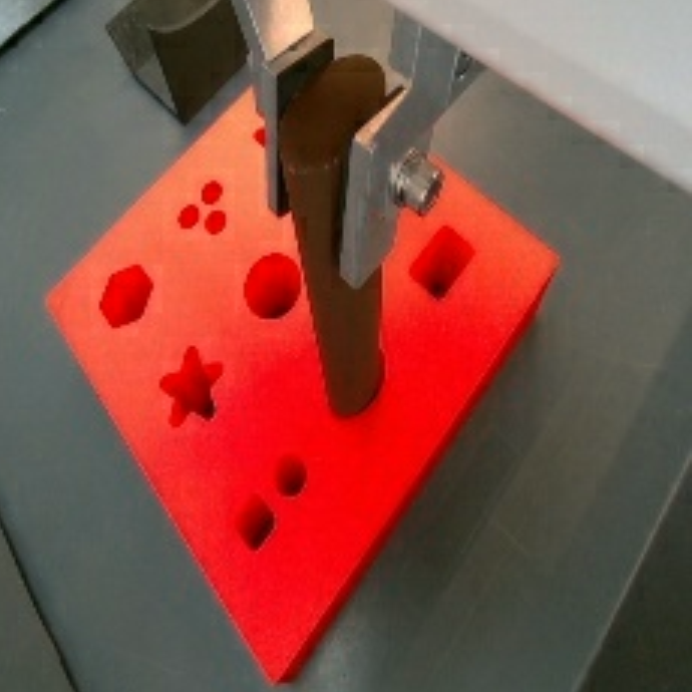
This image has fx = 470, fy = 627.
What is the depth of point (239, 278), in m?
0.293
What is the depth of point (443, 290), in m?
0.317
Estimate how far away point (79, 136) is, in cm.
43.7
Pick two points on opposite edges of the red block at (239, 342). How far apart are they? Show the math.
Physical size ≈ 23.6 cm
Edge pixels: (96, 247), (429, 469)
Size in pixels = √((429 - 96)² + (469 - 247)²) = 400 px
